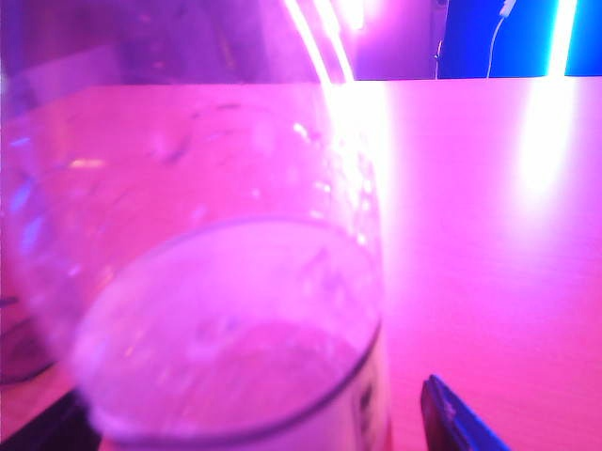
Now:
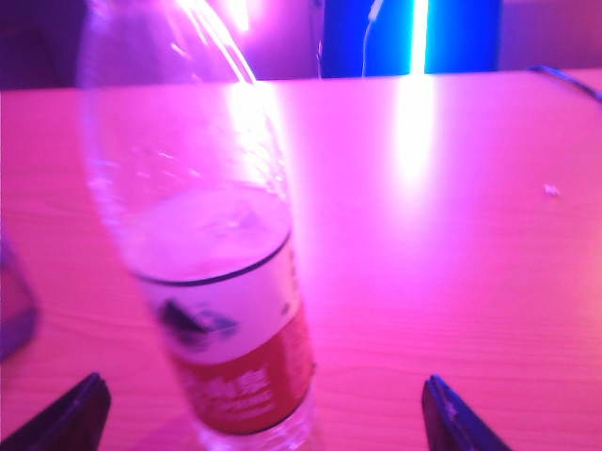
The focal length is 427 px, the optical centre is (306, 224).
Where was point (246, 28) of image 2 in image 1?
[360, 27]
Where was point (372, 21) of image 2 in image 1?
[503, 19]
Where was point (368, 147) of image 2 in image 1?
[492, 158]
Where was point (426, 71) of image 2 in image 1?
[567, 74]
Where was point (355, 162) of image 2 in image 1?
[473, 175]
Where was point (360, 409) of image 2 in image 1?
out of view
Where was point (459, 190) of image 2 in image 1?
out of view
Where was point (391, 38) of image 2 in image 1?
[526, 36]
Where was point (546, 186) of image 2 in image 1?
out of view
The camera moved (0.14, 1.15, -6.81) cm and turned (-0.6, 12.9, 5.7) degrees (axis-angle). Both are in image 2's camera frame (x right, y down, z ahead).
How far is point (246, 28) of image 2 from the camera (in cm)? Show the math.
In image 1: (360, 27)
Lens distortion: small
With the camera's turn undone = (360, 27) rotated by (0.6, -12.9, -5.7) degrees = (243, 21)
Disparity in y = 21 - 28 = -7 px, too small to triangulate
Depth by eye: about 129.0 cm
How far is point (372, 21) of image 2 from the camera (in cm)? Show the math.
In image 1: (503, 19)
Lens distortion: small
With the camera's turn undone = (503, 19) rotated by (0.6, -12.9, -5.7) degrees = (377, 15)
Disparity in y = 15 - 21 = -6 px, too small to triangulate
Depth by eye: about 111.1 cm
